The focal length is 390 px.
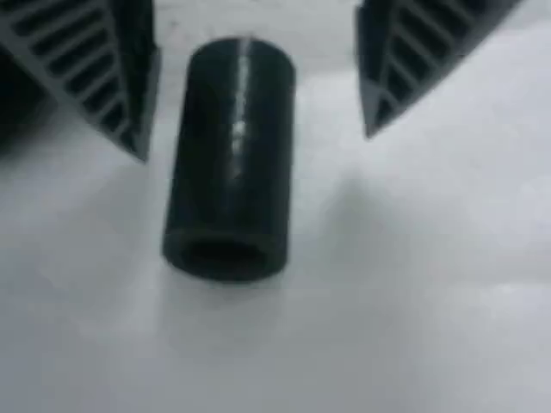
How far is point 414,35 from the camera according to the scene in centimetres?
7.1

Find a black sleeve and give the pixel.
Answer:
(231, 194)

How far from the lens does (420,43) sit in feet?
0.234

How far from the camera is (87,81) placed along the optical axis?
76 mm
